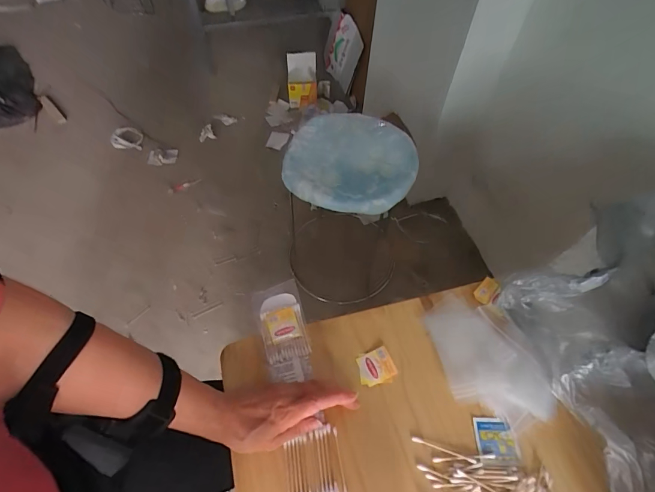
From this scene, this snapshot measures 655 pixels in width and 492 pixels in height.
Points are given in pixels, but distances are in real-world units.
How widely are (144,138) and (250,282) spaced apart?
30.87 inches

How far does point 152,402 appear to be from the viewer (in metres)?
0.323

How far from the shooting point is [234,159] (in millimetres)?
1468

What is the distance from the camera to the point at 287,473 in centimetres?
38.9

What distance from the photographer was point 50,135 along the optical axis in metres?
1.464

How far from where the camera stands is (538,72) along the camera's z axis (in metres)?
0.934

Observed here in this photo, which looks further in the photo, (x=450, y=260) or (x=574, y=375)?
(x=450, y=260)

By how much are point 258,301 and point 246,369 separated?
9.5 cm

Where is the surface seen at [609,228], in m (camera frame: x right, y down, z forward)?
(0.352, -0.021, 0.444)

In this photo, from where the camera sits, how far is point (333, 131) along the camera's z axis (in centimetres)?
83.9

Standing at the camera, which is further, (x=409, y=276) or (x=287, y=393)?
(x=409, y=276)

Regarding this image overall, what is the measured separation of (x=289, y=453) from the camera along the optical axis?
399 mm

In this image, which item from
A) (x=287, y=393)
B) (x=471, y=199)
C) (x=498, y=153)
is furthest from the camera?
(x=471, y=199)

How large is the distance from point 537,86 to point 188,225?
3.694ft

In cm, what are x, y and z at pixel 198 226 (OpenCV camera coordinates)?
(-43.3, -6.5, 119.0)

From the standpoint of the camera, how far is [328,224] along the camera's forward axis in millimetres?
1209

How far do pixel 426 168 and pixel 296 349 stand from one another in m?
0.958

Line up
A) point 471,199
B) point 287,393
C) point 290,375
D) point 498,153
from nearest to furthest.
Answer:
1. point 287,393
2. point 290,375
3. point 498,153
4. point 471,199

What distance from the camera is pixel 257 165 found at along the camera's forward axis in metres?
1.442

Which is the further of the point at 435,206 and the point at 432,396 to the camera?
the point at 435,206

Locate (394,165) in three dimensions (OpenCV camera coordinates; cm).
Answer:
(14.5, -17.3, 76.8)

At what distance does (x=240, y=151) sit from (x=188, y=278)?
1.965 ft

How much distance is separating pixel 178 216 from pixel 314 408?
101.1cm
